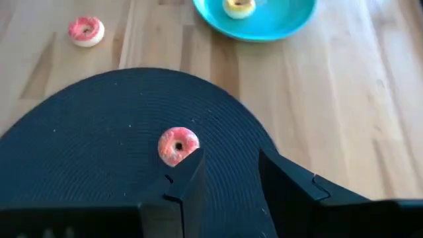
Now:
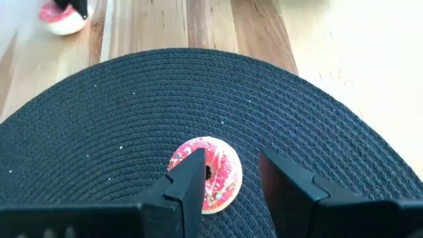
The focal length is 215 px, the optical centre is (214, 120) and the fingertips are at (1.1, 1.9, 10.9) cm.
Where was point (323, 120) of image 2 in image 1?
[248, 130]
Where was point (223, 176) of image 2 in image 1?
[188, 148]
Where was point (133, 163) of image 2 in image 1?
[136, 136]
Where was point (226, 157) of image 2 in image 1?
[191, 139]
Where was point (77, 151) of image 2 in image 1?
[100, 124]
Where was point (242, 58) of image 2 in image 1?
[211, 85]
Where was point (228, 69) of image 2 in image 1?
[201, 90]
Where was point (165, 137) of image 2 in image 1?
[157, 124]
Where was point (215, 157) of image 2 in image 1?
[186, 138]
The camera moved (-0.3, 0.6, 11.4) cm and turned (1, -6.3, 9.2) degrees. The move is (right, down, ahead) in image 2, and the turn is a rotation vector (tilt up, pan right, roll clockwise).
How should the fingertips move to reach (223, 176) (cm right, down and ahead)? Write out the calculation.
Match in image 1: (188, 148)
Lens distortion: small
Without the rotation = (188, 148) rotated by (-1, 6.3, -9.2) degrees = (217, 154)
Disparity in y = 154 - 176 = -22 px
Pixels from centre = 154 - 120 = 34 px
Depth = (focal length * move down - pixels from centre * move ahead) / disparity = (215 * 0.6 - 34 * 11.4) / (-22) = (129 - 387.6) / (-22) = -258.6 / (-22) = 11.8 cm
Right of the camera = (x - centre x) * depth / focal length = (223 - 214) * 11.8 / 215 = 0.5 cm
Down from the camera = (y - centre y) * depth / focal length = (176 - 120) * 11.8 / 215 = 3.1 cm
From the fingertips = (right, down, depth) - fingertips = (0.5, 3.1, 11.8) - (1.1, 1.9, 10.9) = (-0.6, 1.2, 0.9) cm
Would the fingertips close on that exact spot? maybe
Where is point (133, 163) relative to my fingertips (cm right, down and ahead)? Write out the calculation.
Match in image 1: (136, 136)
Lens distortion: small
Without the rotation = (136, 136) rotated by (-1, 6.3, -9.2) degrees = (165, 149)
Disparity in x = 165 - 133 = 32 px
Pixels from centre = 165 - 214 = -49 px
Depth = (focal length * move right - pixels from centre * move ahead) / disparity = (215 * (-0.3) - (-49) * 11.4) / 32 = (-64.5 - (-558.6)) / 32 = 494.1 / 32 = 15.4 cm
Right of the camera = (x - centre x) * depth / focal length = (133 - 214) * 15.4 / 215 = -5.8 cm
Down from the camera = (y - centre y) * depth / focal length = (163 - 120) * 15.4 / 215 = 3.1 cm
From the fingertips = (right, down, depth) - fingertips = (-5.8, 3.1, 15.4) - (1.1, 1.9, 10.9) = (-6.9, 1.2, 4.5) cm
Would the fingertips close on that exact spot? no
